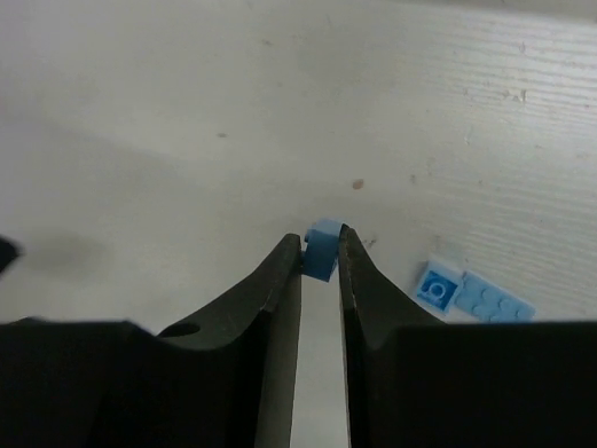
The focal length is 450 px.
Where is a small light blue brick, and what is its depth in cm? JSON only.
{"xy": [480, 298], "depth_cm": 19.3}
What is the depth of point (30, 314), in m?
0.251
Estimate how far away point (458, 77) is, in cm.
19.3
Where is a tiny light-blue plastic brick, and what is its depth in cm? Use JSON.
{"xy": [438, 288], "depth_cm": 19.1}
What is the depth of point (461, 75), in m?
0.192
